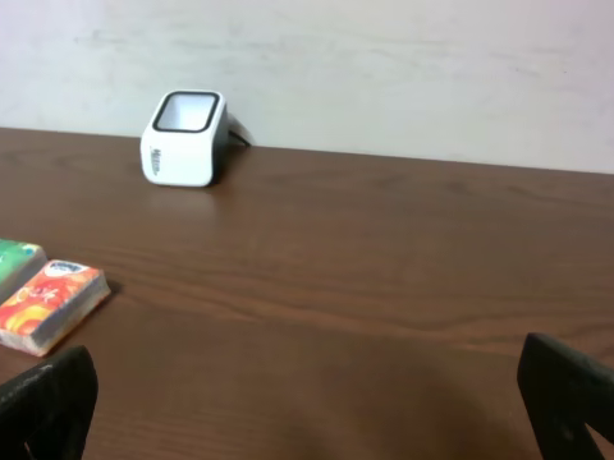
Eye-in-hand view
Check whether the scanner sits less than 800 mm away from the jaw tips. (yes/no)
yes
